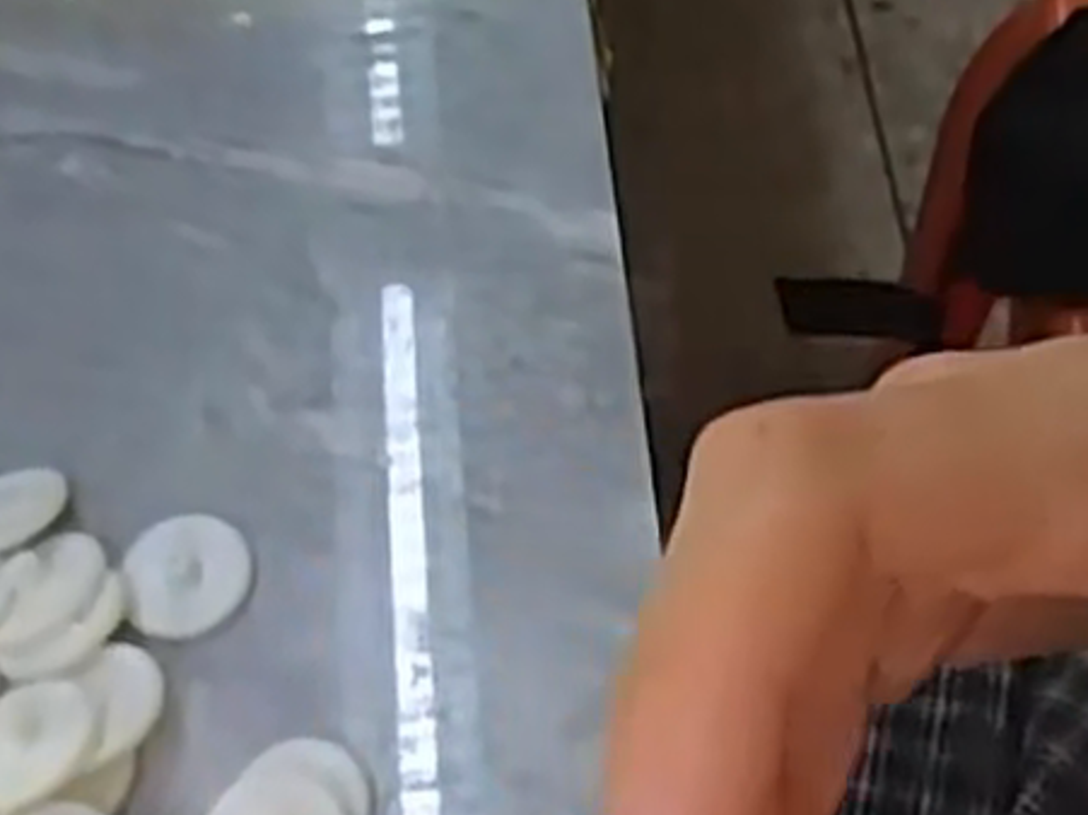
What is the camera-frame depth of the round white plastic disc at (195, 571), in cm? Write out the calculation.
Opposite edges: (121, 570), (254, 570)
Actual span across the line of sight: about 2.2 cm
Span in the image = 254 - 121 = 133 px
Focal length: about 1730 px
Depth = focal length * actual span / span in the image = 1730 * 2.2 / 133 = 28.6 cm
